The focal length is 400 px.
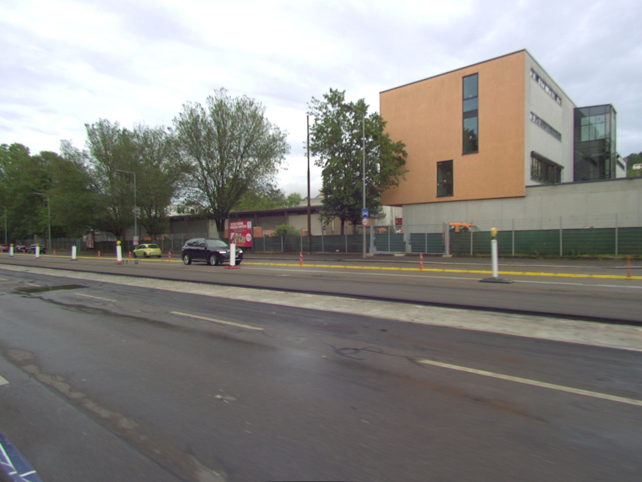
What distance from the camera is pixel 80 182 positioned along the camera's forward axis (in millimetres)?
54950

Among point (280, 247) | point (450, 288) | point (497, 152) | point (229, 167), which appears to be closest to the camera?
point (450, 288)

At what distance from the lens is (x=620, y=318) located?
6844mm

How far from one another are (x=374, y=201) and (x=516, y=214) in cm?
1028

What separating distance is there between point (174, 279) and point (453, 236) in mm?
18166

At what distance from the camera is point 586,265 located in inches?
814

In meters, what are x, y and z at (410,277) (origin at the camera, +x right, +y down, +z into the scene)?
(3.29, 1.30, 14.92)

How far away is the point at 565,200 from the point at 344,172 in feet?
50.1

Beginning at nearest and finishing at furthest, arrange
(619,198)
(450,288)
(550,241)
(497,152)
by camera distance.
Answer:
(450,288) → (550,241) → (619,198) → (497,152)

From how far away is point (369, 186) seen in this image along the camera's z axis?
3130 cm

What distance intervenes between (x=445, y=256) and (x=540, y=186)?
442 inches

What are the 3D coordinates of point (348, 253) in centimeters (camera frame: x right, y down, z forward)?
(219, 93, 3242)

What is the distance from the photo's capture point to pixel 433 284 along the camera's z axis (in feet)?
39.0

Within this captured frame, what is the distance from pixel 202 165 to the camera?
143ft

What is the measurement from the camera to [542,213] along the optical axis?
2808 centimetres

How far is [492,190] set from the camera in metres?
30.1

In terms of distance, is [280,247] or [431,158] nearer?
[431,158]

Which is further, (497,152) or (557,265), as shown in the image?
(497,152)

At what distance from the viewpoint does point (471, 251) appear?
2602 cm

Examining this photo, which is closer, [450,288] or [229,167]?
[450,288]

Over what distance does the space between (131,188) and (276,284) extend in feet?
162

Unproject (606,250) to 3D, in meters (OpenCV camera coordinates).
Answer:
(15.04, 0.47, 21.41)

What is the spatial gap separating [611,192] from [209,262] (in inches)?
991
